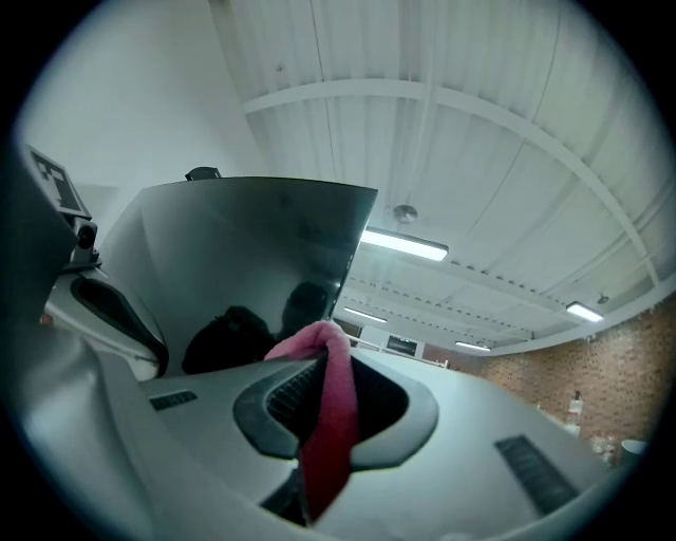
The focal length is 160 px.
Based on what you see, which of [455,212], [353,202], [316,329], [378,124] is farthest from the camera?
[455,212]

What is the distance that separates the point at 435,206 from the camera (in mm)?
1297

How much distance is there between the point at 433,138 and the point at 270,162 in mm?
1516

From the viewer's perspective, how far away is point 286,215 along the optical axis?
19.5 cm

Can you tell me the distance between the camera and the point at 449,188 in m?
1.090

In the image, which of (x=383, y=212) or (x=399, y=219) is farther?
(x=383, y=212)

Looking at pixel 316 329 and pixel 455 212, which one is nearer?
pixel 316 329

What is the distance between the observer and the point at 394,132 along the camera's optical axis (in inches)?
35.83

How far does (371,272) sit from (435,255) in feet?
5.467

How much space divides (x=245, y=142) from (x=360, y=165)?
1.048 metres

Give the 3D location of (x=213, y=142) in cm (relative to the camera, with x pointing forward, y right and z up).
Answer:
(81.0, -94.2, 94.9)

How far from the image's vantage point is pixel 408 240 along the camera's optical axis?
1280 millimetres

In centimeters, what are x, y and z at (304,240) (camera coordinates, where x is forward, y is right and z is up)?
(17.8, -4.0, 3.3)

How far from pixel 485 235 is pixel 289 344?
1944 mm

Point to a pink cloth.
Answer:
[330,413]

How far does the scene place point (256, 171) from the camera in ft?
4.280

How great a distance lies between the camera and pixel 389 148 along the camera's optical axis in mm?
1030

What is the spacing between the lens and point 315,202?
0.194 meters
